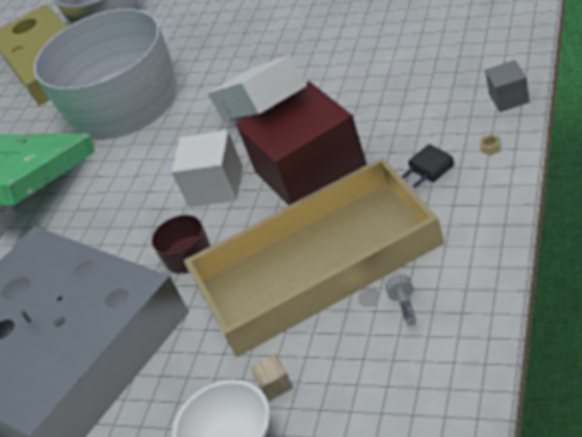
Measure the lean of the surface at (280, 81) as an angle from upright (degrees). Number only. 32
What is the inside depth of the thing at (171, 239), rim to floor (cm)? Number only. 2.9
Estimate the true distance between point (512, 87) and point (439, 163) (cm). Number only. 11.7
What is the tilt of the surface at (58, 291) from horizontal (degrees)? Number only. 1
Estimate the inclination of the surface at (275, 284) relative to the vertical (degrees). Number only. 90
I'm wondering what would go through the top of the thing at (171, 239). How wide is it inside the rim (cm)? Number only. 5.0
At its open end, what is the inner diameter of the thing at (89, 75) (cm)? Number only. 14.6
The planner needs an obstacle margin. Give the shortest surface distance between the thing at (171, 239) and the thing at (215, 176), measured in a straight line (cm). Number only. 4.2
